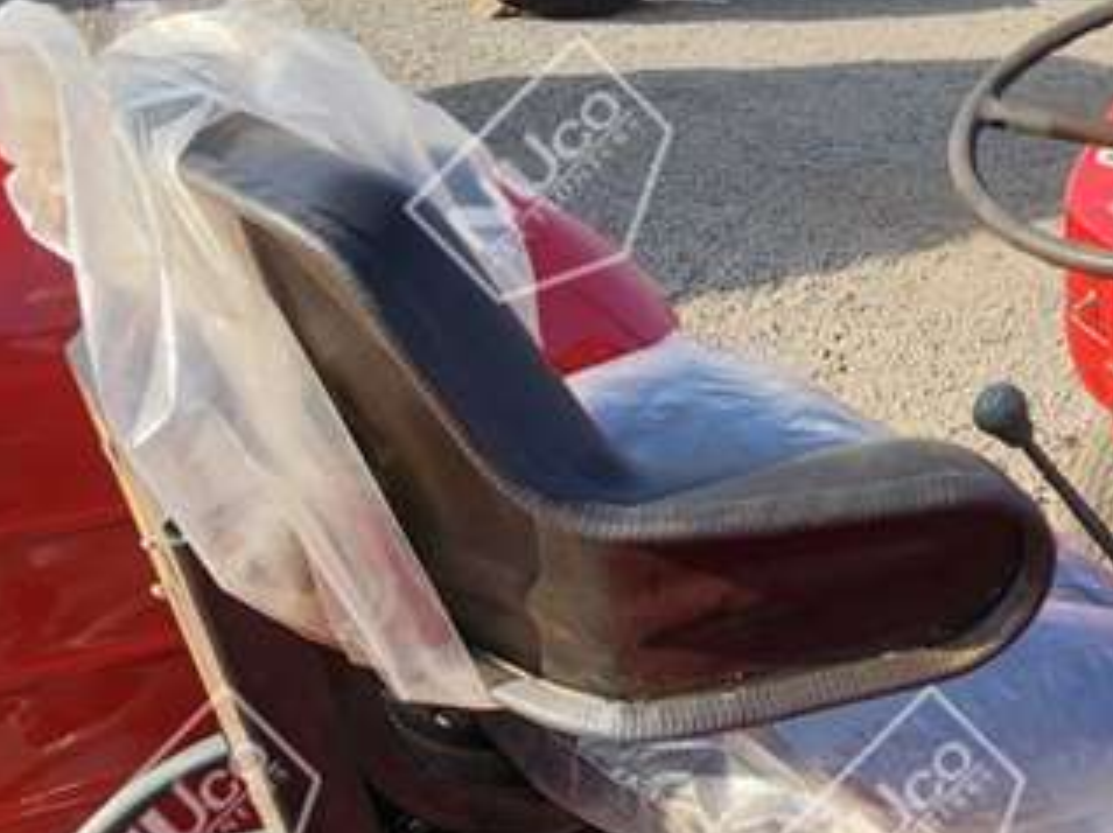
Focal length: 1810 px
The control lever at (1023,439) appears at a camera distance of 157.2 centimetres.
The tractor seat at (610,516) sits 88.2 centimetres from the camera.
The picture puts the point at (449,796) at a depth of 107.2 centimetres.
